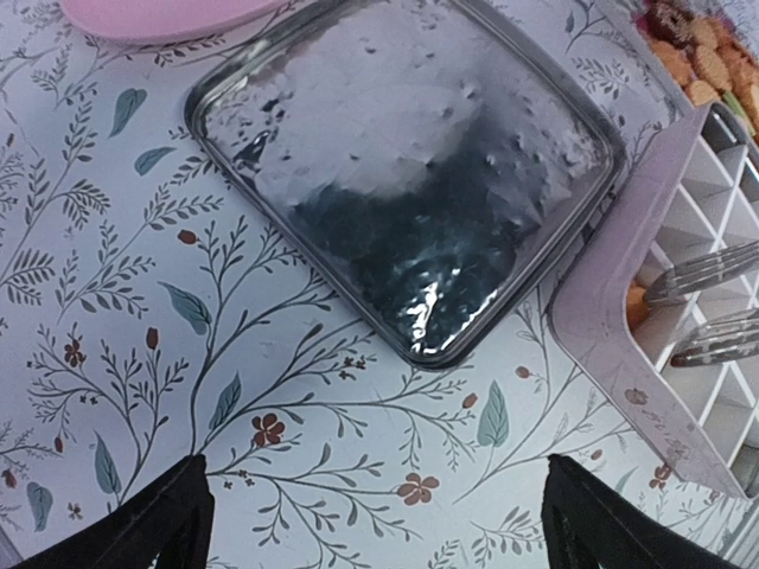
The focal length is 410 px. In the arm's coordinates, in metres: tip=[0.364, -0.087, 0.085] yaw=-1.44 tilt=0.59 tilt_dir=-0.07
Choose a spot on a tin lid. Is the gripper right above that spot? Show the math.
Tin lid: at (407, 135)
Where the gripper would land: (353, 417)
Offset right in the picture ≈ 0.026 m
Offset up in the picture ≈ 0.135 m
Picture right, in the arm's axes = (cos(yaw), sin(yaw)) = (cos(-1.44), sin(-1.44)) = (0.130, -0.991)
Picture up, in the arm's axes = (-sin(yaw), cos(yaw)) = (0.991, 0.130)
Move = offset right · picture right + offset up · picture up = 0.026 · (0.130, -0.991) + 0.135 · (0.991, 0.130) = (0.137, -0.008) m
New position = tip + move = (0.364, -0.087) + (0.137, -0.008) = (0.501, -0.095) m
Length of the move = √(0.137² + (-0.008)²) = 0.137 m
Lined up (within 0.02 m)? 0.137 ≥ 0.02, so no
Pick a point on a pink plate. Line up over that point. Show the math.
Pink plate: at (120, 20)
Where the gripper would land: (353, 417)
Offset right in the picture ≈ -0.143 m
Offset up in the picture ≈ 0.216 m
Picture right, in the arm's axes = (cos(yaw), sin(yaw)) = (cos(-1.44), sin(-1.44)) = (0.130, -0.991)
Picture up, in the arm's axes = (-sin(yaw), cos(yaw)) = (0.991, 0.130)
Move = offset right · picture right + offset up · picture up = -0.143 · (0.130, -0.991) + 0.216 · (0.991, 0.130) = (0.195, 0.170) m
New position = tip + move = (0.364, -0.087) + (0.195, 0.170) = (0.559, 0.083) m
Length of the move = √(0.195² + 0.170²) = 0.259 m
Lined up before the move (within 0.02 m)? 0.259 ≥ 0.02, so no
